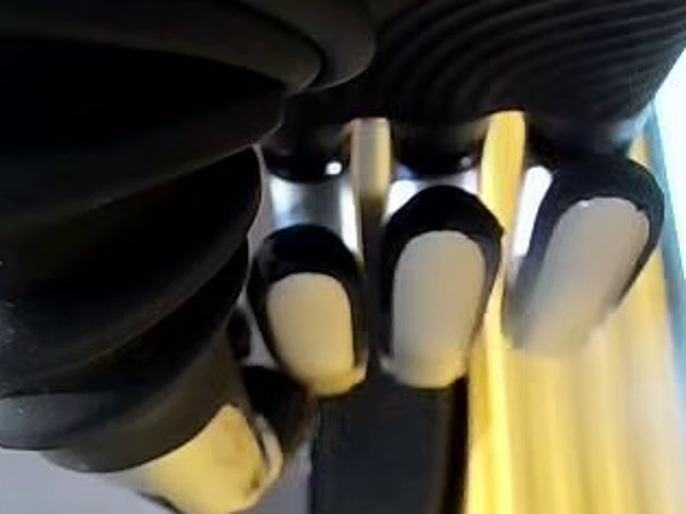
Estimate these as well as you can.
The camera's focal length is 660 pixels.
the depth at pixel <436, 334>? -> Approx. 0.123 m.
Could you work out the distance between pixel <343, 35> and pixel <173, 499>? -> Approx. 0.081 m.
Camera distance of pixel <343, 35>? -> Approx. 0.070 m.
